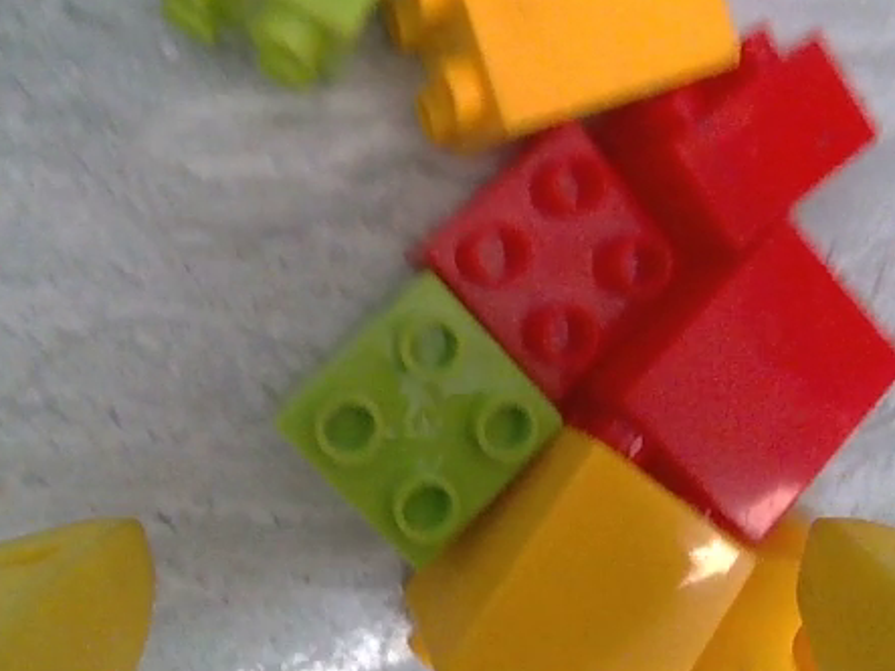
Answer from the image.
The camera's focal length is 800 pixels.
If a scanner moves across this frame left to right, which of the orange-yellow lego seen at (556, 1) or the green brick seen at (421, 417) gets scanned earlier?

The green brick

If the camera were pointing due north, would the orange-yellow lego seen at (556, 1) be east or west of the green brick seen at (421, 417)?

East

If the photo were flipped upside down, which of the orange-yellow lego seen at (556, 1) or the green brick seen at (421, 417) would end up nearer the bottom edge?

The orange-yellow lego

